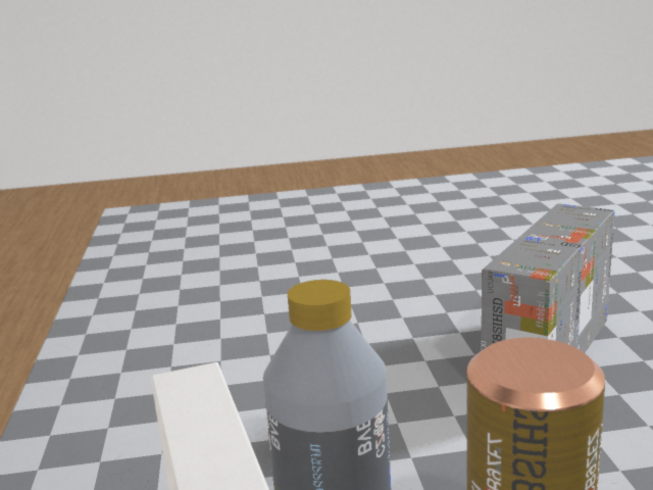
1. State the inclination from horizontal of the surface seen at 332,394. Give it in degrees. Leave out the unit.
58
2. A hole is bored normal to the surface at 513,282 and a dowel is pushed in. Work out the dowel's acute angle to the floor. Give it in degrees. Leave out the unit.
0
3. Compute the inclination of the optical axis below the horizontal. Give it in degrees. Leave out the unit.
20
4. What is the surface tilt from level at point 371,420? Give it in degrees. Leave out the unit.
89
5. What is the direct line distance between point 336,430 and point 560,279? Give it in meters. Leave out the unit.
0.211
